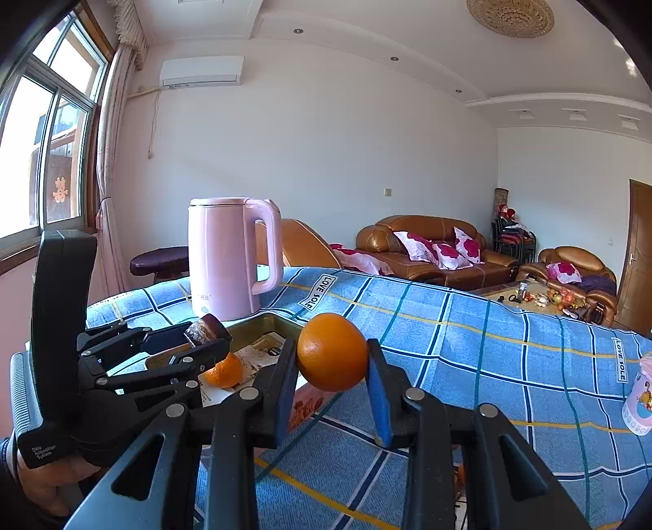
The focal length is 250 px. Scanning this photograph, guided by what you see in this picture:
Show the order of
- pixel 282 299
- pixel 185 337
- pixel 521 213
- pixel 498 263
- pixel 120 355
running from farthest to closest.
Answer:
1. pixel 521 213
2. pixel 498 263
3. pixel 282 299
4. pixel 185 337
5. pixel 120 355

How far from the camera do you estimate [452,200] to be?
312.9 centimetres

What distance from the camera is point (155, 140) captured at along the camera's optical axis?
5.237 feet

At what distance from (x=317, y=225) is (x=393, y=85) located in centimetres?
208.1

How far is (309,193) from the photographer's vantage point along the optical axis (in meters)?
2.366

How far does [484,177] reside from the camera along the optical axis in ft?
10.914

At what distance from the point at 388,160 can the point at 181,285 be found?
2.723m

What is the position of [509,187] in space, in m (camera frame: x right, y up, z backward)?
(3.151, 1.634, -3.317)

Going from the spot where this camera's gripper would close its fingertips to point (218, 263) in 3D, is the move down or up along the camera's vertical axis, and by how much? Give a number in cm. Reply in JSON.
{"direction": "up", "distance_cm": 6.7}

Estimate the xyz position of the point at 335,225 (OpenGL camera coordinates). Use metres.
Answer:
(0.073, 0.579, -2.570)

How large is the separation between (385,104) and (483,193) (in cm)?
221.6

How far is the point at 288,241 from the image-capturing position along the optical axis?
1.266 meters

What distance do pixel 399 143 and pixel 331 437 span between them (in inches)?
122.12

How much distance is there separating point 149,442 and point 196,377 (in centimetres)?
9.9

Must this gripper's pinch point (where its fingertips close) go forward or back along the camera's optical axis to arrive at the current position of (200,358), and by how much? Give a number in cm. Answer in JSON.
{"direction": "forward", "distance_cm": 2.5}

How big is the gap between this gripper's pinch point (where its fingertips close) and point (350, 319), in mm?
293

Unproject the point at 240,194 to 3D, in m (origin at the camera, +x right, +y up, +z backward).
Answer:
(-0.816, 0.794, -2.102)

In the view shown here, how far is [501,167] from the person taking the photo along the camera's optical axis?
11.091ft

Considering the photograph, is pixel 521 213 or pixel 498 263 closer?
pixel 498 263

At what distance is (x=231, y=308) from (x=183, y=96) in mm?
2423

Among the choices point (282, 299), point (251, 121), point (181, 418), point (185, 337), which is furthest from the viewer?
point (251, 121)

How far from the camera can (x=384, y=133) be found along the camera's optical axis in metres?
2.486

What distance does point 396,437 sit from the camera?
0.061m

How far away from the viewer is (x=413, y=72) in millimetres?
2285

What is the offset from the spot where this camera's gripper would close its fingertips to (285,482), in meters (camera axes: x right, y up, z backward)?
(-0.037, -0.128, -0.024)

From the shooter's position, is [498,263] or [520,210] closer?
[498,263]
